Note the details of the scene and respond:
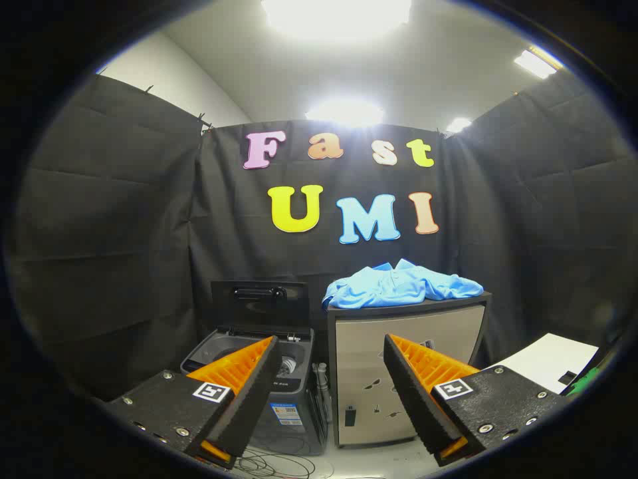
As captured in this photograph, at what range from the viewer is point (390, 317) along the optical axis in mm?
406

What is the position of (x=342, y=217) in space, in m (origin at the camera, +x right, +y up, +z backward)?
(0.136, 0.145, -1.258)

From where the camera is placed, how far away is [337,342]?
0.402 meters

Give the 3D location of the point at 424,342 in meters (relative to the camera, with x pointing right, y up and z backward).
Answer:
(0.227, -0.256, -0.384)

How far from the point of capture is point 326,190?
1.281 meters

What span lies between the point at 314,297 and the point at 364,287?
0.732 meters

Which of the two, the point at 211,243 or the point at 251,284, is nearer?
the point at 251,284

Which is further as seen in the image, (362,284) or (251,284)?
(251,284)

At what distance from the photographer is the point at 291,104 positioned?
7.658 feet

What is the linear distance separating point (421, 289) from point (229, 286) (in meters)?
0.618

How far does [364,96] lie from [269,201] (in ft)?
7.095

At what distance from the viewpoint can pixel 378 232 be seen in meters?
1.235

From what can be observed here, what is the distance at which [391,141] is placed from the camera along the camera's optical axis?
53.07 inches

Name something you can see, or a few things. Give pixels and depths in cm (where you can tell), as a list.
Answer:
- grey cabinet (410, 332): 39.0 cm
- light blue shirt (399, 287): 48.6 cm
- small dark top-loading washing machine (296, 422)
- white board (551, 362)

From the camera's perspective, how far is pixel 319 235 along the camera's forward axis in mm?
1243

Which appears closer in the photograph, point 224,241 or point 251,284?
point 251,284

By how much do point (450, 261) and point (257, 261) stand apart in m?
1.169

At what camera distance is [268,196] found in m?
1.239
